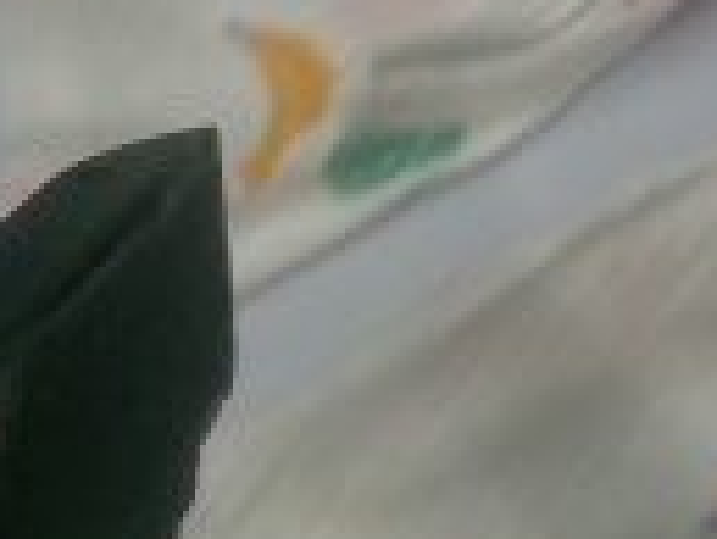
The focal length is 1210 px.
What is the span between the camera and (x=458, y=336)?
18.1 centimetres

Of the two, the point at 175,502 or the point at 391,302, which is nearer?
the point at 175,502

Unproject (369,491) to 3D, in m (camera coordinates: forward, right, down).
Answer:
(0.174, 0.002, 0.030)

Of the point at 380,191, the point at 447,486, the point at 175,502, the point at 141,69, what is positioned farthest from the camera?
the point at 141,69

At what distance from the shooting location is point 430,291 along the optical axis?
0.19m

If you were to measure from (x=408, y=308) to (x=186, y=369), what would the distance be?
9.8 cm

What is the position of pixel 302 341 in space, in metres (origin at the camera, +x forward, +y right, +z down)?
(0.188, -0.007, 0.010)

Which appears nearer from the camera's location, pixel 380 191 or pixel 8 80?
pixel 380 191

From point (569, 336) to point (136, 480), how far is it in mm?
102

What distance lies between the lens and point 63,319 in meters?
0.07

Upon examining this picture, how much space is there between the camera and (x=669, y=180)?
7.04 inches

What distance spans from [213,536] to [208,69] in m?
0.08

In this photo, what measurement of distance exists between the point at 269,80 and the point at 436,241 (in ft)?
0.15

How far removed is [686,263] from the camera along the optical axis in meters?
0.17

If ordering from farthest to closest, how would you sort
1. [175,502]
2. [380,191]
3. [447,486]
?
[380,191]
[447,486]
[175,502]

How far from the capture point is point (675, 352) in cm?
17.0

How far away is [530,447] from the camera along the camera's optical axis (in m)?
0.17

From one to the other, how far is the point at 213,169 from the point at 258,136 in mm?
115

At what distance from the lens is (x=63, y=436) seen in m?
0.07

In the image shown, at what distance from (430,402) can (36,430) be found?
4.29 inches

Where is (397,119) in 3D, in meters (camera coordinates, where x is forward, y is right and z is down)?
(0.202, 0.007, -0.025)

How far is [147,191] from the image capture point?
87mm
